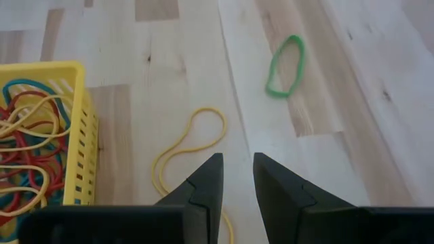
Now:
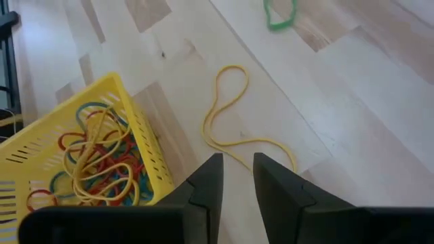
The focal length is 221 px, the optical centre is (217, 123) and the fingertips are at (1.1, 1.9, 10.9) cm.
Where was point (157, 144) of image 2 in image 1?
[96, 157]
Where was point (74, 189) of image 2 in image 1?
out of view
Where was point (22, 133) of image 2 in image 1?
out of view
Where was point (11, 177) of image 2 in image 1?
out of view
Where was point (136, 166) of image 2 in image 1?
[56, 178]
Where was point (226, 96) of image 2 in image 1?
[194, 140]
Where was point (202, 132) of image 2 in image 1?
[152, 166]
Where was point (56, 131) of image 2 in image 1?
out of view
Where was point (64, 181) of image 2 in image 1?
out of view
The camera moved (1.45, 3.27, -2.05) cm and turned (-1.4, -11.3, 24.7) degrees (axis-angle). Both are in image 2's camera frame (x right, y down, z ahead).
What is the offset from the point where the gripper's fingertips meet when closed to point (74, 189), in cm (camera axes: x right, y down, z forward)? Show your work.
Match in image 1: out of view, so can't triangulate
Depth by eye ~ 19.8 cm
Right of the camera = (x - centre x) * depth / focal length = (74 - 217) * 19.8 / 221 = -12.8 cm
Down from the camera = (y - centre y) * depth / focal length = (189 - 123) * 19.8 / 221 = 5.9 cm
From the fingertips = (right, down, depth) - fingertips = (-12.8, 5.9, 19.8) - (1.1, 1.9, 10.9) = (-13.9, 4.0, 8.9) cm
Between the fingers? no
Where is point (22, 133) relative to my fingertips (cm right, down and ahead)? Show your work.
Match in image 1: out of view, so can't triangulate
Depth by eye ~ 18.1 cm
Right of the camera ~ -16.2 cm
Down from the camera ~ 0.9 cm
From the fingertips = (right, down, depth) - fingertips = (-16.2, 0.9, 18.1) - (1.1, 1.9, 10.9) = (-17.3, -1.0, 7.2) cm
Between the fingers? no
